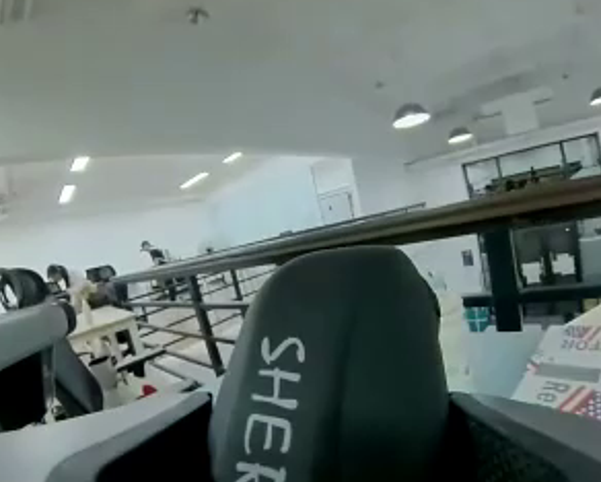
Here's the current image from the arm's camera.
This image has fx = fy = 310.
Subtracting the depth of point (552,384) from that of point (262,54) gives 11.6 ft.
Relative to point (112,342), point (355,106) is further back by 8.7 ft.
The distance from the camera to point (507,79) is 16.9 ft.
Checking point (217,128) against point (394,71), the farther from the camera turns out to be point (394,71).
